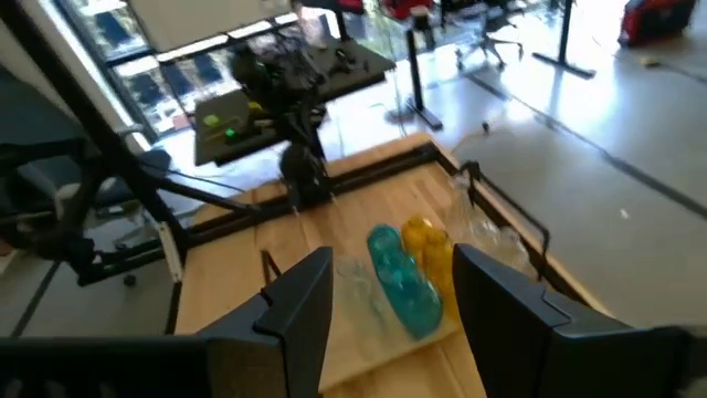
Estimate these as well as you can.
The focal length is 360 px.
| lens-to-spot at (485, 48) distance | 3.6 metres. |
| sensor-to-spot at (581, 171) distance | 2.1 metres. |
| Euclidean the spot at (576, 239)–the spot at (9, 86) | 3.4 metres. |
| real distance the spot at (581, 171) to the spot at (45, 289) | 3.4 metres. |
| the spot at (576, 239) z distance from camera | 1.7 metres. |
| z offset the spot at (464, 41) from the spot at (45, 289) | 1.5 metres. |
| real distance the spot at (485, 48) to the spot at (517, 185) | 2.0 metres. |
